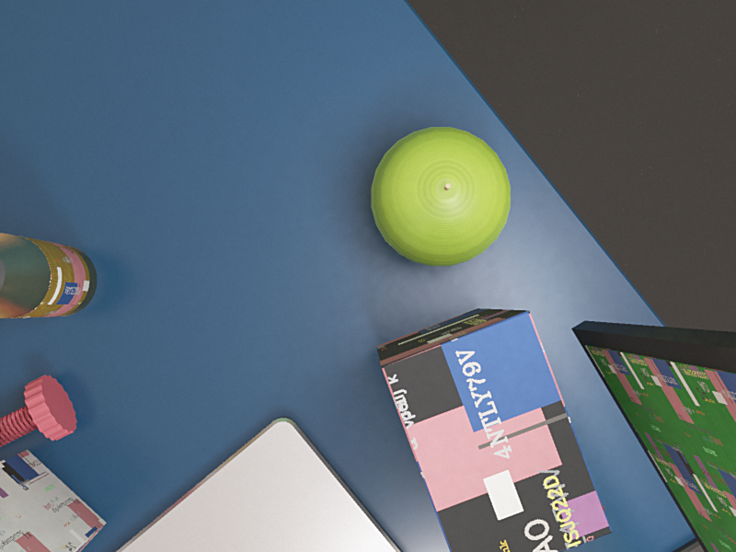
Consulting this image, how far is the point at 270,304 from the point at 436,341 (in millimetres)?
178

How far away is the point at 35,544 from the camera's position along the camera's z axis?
444 mm

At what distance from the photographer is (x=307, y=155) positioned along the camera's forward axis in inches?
21.13

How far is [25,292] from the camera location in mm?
434

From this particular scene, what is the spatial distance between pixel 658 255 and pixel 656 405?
1.118 meters

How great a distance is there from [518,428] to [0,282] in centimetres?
25.5

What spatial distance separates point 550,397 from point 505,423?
0.022 meters

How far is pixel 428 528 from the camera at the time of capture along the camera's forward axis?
529mm

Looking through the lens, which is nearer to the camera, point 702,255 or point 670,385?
point 670,385

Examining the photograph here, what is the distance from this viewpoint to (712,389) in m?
0.275

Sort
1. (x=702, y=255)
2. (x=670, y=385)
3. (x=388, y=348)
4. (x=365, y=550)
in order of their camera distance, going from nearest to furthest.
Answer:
(x=670, y=385), (x=388, y=348), (x=365, y=550), (x=702, y=255)

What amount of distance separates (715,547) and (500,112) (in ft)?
3.594

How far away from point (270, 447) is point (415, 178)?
188mm

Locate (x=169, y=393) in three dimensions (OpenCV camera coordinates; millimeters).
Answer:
(-124, 74, 532)

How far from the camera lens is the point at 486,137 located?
1.763ft

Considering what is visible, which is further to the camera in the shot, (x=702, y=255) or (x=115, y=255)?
(x=702, y=255)

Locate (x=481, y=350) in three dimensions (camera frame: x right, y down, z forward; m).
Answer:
(0.049, 0.032, 0.363)

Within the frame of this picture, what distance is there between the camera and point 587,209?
1.410 m

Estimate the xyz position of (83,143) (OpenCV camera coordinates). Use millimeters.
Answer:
(-180, -84, 537)

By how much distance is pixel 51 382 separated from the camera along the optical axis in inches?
20.35

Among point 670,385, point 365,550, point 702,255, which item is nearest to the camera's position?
point 670,385

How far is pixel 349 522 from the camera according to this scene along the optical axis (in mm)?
517

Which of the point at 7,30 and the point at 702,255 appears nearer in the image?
the point at 7,30
